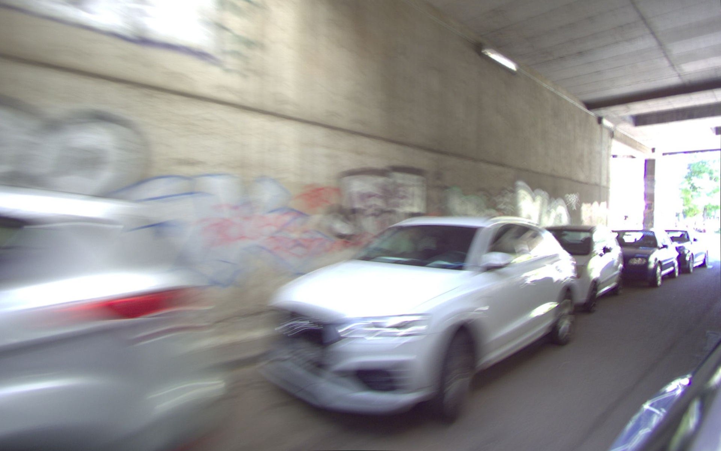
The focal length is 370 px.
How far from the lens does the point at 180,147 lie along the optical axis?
156 inches

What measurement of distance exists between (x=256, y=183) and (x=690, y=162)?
7484 centimetres

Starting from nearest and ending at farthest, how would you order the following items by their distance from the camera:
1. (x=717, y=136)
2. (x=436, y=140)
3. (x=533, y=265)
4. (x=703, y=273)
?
(x=533, y=265) < (x=436, y=140) < (x=703, y=273) < (x=717, y=136)

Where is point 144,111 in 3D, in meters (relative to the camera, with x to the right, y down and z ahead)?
(-2.12, -1.06, 3.74)

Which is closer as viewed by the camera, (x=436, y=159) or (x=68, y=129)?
(x=68, y=129)

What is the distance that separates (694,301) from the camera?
7243 millimetres

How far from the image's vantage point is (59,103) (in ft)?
10.8

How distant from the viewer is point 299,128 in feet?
16.2

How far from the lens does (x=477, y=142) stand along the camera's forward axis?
7805 millimetres

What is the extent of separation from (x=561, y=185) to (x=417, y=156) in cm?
651

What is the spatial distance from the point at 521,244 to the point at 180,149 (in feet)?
12.5

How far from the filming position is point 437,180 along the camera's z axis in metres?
6.91

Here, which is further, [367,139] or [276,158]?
[367,139]

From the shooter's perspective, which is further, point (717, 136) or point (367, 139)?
point (717, 136)

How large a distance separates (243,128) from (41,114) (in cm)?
184

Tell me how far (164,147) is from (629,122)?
16259 mm

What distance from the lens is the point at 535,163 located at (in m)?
9.64

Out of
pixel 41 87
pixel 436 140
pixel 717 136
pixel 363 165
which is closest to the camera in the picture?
pixel 41 87

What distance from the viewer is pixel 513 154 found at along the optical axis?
8.84 metres

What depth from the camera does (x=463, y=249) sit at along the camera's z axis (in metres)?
3.69

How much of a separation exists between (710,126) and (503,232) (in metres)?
16.4

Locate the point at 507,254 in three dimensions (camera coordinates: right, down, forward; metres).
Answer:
(1.42, 0.30, 3.48)

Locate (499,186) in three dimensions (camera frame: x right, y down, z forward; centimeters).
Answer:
(326, -74, 845)
